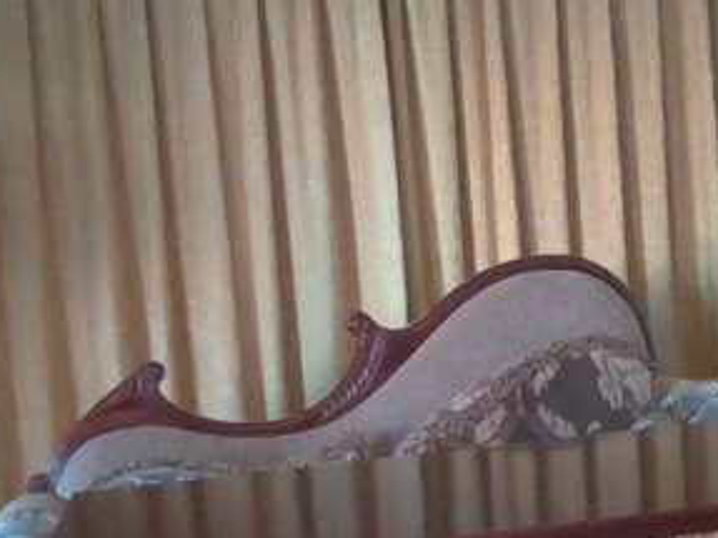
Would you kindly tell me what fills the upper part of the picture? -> A beige pleated curtain
Which one is less deep in the scene, pixel (93, 349) or pixel (281, 494)? -> pixel (281, 494)
Camera distance of pixel (168, 33)? -> 10.1 feet
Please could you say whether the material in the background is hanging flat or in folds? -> In folds
How much distance separates the camera from the point near (689, 489)? -> 3.7 feet
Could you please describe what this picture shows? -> It shows a curvy, dark reddish-brown carved trim around a pale patterned panel, resembling the back of an ornate sofa, in front of beige vertical folds.
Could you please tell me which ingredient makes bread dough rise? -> Yeast
